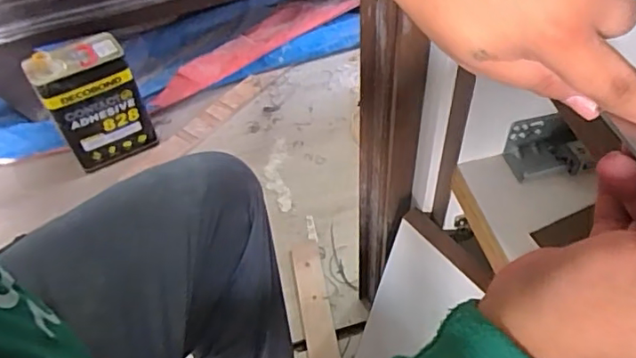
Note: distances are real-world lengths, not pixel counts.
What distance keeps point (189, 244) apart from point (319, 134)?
706 millimetres

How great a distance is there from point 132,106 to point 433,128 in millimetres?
805

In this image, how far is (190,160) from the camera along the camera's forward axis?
0.693 meters

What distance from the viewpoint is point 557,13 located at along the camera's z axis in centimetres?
19.9

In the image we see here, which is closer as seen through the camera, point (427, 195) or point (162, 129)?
point (427, 195)

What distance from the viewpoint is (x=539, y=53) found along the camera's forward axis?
0.699 feet

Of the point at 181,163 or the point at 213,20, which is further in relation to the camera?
the point at 213,20

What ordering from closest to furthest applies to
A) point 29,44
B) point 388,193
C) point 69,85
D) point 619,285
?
point 619,285 → point 388,193 → point 69,85 → point 29,44

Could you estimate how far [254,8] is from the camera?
1.568 metres

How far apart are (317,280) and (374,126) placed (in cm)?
45.0

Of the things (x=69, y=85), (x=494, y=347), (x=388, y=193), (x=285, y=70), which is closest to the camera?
(x=494, y=347)

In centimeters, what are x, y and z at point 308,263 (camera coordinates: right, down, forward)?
(-1.6, 15.8, 104.7)

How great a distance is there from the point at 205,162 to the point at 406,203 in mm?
252

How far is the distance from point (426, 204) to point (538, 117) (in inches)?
6.96

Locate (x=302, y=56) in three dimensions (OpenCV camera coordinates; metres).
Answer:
(-0.034, -0.311, 1.434)

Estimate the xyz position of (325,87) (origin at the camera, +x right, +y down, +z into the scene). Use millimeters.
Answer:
(21, -228, 1399)

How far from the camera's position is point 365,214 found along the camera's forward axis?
2.688 feet

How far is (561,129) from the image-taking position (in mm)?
535

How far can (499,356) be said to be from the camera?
220 millimetres

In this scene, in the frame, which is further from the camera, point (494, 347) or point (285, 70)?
point (285, 70)

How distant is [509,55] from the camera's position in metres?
0.222

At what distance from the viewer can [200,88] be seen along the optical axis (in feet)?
4.455

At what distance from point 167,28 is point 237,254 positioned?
3.451 feet
